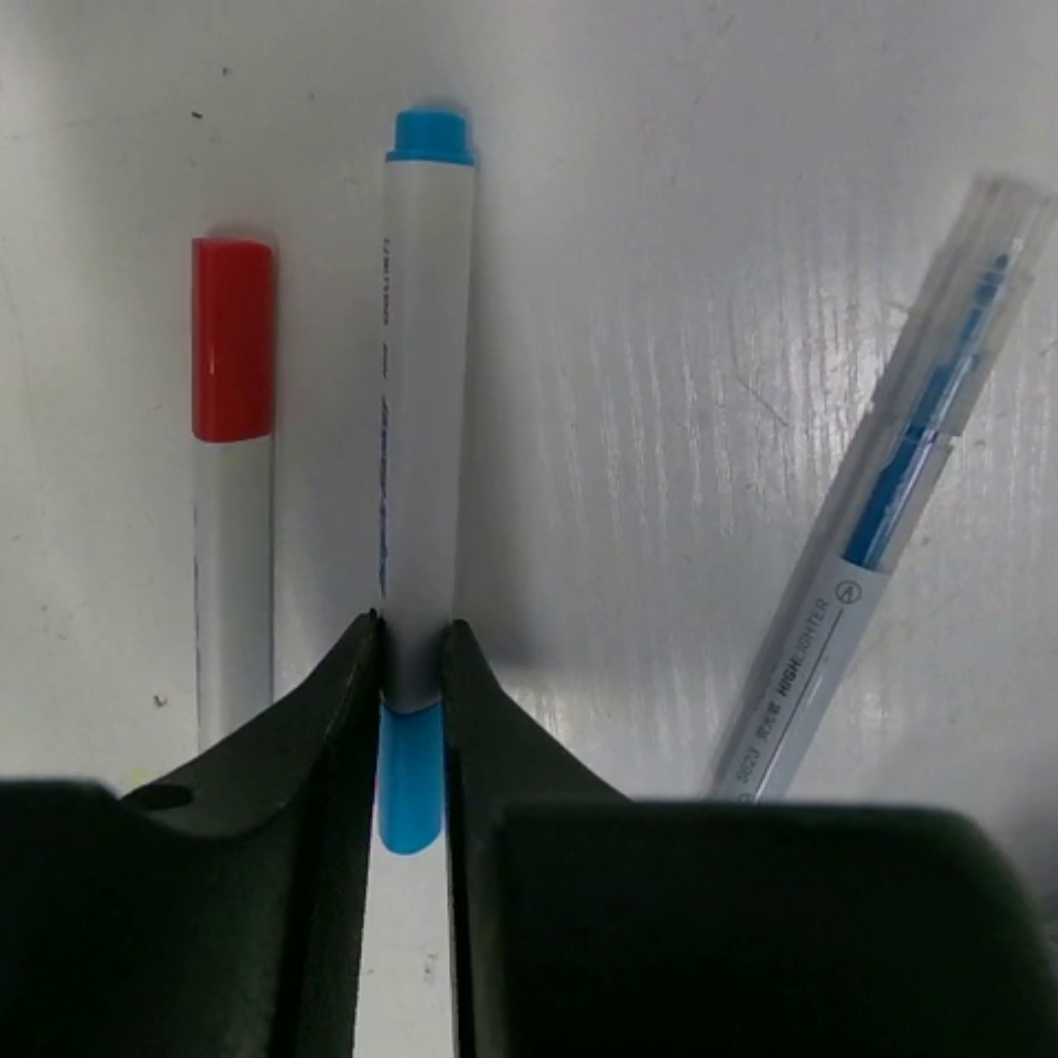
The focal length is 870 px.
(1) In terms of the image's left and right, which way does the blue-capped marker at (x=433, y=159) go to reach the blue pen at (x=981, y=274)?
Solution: right
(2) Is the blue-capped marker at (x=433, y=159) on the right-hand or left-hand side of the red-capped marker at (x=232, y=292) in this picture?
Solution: right
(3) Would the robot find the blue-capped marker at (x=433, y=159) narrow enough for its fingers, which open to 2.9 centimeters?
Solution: yes
